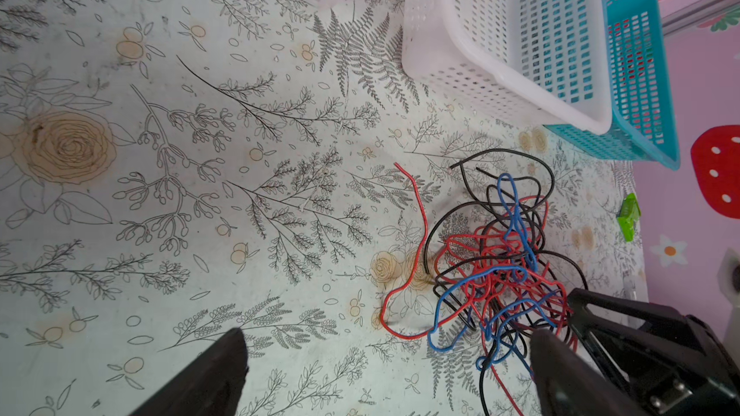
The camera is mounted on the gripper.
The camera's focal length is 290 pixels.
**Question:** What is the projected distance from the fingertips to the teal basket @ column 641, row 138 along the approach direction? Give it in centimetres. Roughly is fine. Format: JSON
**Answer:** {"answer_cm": 29}

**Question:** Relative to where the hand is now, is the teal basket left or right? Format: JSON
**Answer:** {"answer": "right"}

